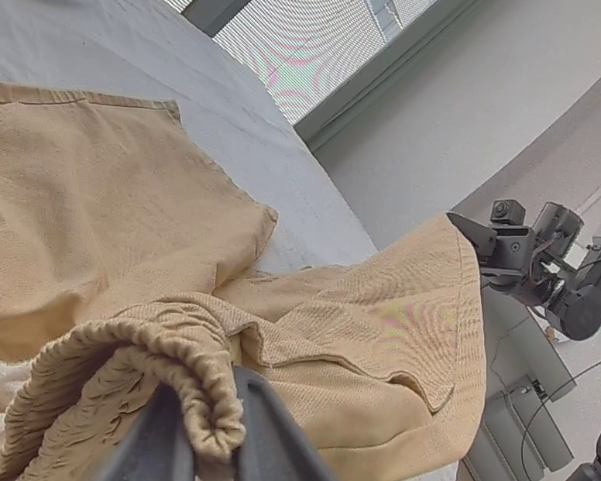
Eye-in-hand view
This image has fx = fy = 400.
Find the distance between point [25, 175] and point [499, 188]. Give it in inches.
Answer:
102 in.
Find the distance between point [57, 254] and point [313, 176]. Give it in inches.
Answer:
40 in.
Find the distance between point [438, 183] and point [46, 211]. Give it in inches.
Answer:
86 in.
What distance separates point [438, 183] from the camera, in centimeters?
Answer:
217 cm.
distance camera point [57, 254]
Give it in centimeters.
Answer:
18 cm.
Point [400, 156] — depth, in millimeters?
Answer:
2228 mm.
